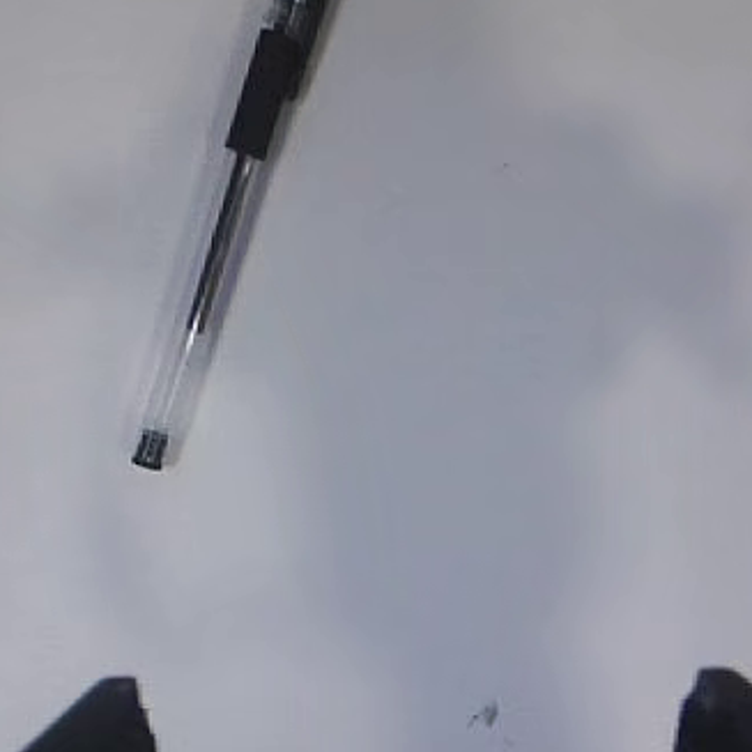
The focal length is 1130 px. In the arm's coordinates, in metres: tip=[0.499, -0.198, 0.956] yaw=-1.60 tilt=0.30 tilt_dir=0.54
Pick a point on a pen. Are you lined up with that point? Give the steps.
Pen: pixel (302, 1)
Going straight down, the gripper lands at: (502, 459)
Error right in the picture: about -0.050 m
Error up in the picture: about 0.110 m
Picture right, in the arm's axes = (cos(yaw), sin(yaw)) = (cos(-1.60), sin(-1.60)) = (-0.029, -1.000)
Picture up, in the arm's axes = (-sin(yaw), cos(yaw)) = (1.000, -0.029)
Move = error right * picture right + error up * picture up = -0.050 * (-0.029, -1.000) + 0.110 * (1.000, -0.029) = (0.111, 0.047) m
Goal = tip + move = (0.499, -0.198) + (0.111, 0.047) = (0.610, -0.151) m
Distance to move = sqrt(0.111^2 + 0.047^2) = 0.121 m
Lined up (within 0.02 m)? 0.121 >= 0.02, so no
